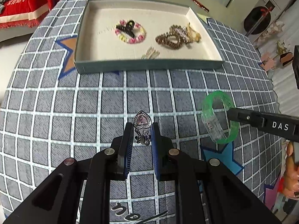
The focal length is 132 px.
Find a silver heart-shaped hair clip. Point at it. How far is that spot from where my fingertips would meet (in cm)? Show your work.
Where the fingertips would meet: at (142, 126), depth ~ 13.1 cm
Silver heart-shaped hair clip: at (142, 121), depth ~ 12.8 cm
Ahead = object depth - fingertip depth = 12.8 - 13.1 = -0.3 cm
Right of the fingertips ~ 0.1 cm
Down from the fingertips ~ -0.6 cm
Distance = sqrt(ahead**2 + right**2 + down**2) = sqrt((-0.3)**2 + 0.1**2 + (-0.6)**2) = 0.7 cm
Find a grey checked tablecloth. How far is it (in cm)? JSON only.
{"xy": [98, 107], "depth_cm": 18.9}
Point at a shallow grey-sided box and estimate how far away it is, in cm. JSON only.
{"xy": [147, 67], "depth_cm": 22.1}
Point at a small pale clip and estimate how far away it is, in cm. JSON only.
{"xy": [151, 53], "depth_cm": 24.4}
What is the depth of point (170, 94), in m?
0.219
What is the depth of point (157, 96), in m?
0.214
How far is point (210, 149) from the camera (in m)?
0.193
